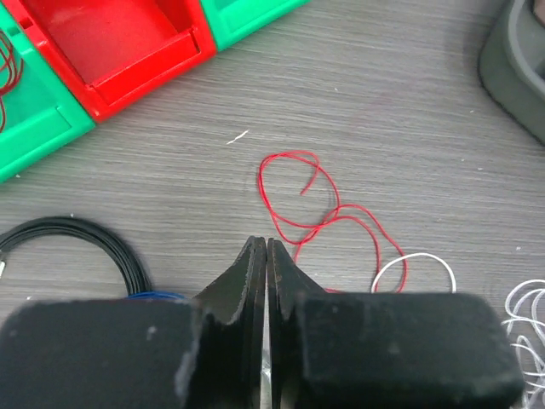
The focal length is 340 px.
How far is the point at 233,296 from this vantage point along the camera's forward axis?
3.24 inches

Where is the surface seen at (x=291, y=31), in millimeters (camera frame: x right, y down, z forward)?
(19, -179, 339)

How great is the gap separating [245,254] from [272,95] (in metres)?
0.24

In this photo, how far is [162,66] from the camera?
10.82 inches

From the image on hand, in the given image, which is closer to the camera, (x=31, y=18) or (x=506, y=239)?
(x=31, y=18)

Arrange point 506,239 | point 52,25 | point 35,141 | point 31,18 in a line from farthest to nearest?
point 506,239 > point 52,25 > point 35,141 > point 31,18

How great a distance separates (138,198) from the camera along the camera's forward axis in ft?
0.96

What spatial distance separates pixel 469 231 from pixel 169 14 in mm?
358

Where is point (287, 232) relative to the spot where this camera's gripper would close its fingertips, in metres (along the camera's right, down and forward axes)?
(0.016, 0.005, 0.158)

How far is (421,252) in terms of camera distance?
32.5cm

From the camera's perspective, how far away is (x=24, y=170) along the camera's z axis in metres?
0.28

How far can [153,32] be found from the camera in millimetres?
313

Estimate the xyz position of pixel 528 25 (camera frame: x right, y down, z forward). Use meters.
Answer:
(0.295, -0.208, 0.383)

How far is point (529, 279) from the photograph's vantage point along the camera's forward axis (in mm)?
339

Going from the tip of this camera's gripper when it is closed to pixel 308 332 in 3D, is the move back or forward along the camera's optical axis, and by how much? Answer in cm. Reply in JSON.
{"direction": "back", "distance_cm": 11.7}

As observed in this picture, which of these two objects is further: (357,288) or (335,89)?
(335,89)

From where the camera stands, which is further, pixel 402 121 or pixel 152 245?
pixel 402 121

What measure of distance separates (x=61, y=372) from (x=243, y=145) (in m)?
0.29

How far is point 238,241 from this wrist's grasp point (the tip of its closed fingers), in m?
0.15

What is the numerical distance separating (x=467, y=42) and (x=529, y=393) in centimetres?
37.0

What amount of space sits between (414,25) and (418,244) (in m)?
0.24

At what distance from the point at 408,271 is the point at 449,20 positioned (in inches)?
11.21

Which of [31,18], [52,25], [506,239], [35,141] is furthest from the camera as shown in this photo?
[506,239]

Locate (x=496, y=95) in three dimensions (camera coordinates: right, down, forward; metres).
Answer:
(0.236, -0.118, 0.350)

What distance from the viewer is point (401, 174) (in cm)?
33.5

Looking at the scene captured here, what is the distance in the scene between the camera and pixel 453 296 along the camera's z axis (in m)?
0.04

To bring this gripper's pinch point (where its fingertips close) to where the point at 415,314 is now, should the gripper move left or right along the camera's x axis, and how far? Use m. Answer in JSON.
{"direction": "right", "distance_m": 0.018}
